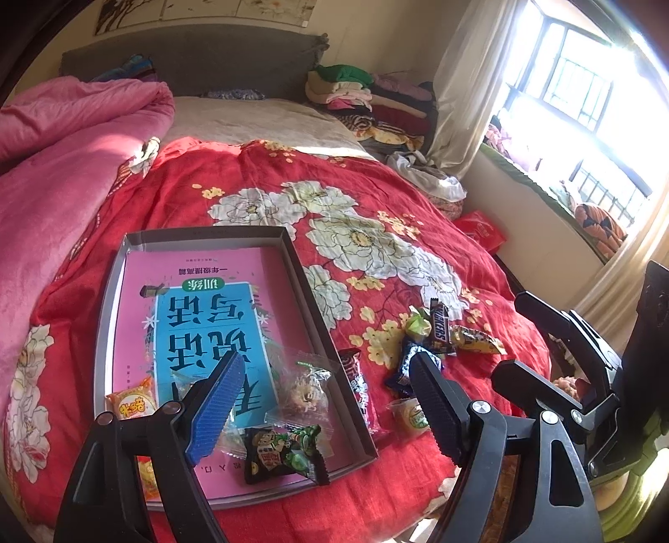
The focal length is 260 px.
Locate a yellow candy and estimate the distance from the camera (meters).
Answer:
(476, 338), 0.310 meters

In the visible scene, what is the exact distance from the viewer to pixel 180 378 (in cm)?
20.0

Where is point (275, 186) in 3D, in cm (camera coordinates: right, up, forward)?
(-10.5, 19.5, 47.3)

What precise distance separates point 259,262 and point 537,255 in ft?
5.56

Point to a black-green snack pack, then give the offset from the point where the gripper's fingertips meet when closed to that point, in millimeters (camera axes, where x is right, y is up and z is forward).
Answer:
[280, 452], offset (-36, -89, 30)

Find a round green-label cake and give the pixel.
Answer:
[411,415]

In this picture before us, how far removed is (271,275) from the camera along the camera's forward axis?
31.7 cm

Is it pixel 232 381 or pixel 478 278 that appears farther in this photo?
pixel 478 278

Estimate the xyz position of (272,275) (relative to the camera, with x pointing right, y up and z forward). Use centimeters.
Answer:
(-7.1, 1.4, 31.8)

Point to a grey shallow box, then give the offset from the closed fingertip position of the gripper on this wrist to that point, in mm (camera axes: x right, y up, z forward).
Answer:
(109, 293), offset (-232, 28, 69)

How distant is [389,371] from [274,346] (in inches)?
5.07

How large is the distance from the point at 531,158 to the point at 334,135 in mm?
1635

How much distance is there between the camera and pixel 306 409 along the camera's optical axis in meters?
0.19

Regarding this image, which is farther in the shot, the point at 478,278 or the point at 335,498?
the point at 478,278

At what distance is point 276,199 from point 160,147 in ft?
1.18

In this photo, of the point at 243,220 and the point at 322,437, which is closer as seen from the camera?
the point at 322,437

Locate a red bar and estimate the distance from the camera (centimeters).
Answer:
(360,386), 23.1 centimeters

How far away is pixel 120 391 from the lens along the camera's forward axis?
0.17 metres

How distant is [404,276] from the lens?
1.216 ft

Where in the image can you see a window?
(586, 108)

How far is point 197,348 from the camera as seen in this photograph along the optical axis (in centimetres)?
22.5

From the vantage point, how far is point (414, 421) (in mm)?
218

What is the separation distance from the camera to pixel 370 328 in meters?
0.30
